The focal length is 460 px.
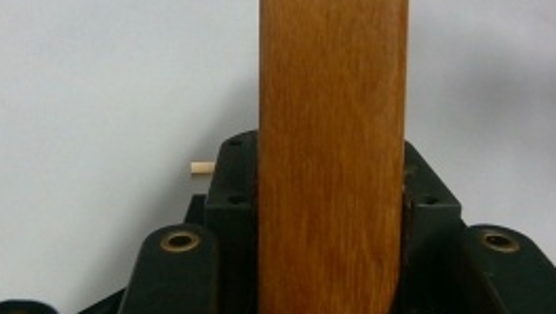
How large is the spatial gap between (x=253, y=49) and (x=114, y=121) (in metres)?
0.108

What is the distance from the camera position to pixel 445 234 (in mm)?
81

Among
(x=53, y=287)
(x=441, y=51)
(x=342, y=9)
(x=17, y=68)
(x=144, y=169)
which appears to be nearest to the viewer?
(x=342, y=9)

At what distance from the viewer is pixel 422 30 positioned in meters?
0.346

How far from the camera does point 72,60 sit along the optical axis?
12.03 inches

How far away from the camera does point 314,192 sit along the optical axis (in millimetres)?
75

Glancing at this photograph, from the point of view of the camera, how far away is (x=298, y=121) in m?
0.075

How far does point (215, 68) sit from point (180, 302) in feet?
0.864

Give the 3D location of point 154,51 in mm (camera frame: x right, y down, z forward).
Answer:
(-86, -73, 315)

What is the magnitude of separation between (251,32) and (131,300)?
29.1cm

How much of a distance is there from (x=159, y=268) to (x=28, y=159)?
0.233 metres

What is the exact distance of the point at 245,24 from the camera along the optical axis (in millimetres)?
337

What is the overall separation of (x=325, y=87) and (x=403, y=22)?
0.016 m

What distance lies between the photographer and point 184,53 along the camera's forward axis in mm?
316

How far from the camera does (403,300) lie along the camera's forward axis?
8.1cm

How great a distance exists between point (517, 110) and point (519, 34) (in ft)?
0.254

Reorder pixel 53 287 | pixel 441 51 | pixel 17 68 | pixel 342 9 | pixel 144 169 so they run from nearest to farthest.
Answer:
pixel 342 9 → pixel 53 287 → pixel 144 169 → pixel 17 68 → pixel 441 51

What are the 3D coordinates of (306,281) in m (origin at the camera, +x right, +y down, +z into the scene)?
(0.005, 0.020, 0.076)

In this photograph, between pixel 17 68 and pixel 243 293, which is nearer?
pixel 243 293

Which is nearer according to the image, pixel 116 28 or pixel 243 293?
pixel 243 293

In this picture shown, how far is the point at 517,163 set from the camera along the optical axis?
0.942 ft

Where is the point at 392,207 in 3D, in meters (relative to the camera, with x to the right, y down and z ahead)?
(0.019, 0.008, 0.075)

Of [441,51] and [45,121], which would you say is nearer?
[45,121]
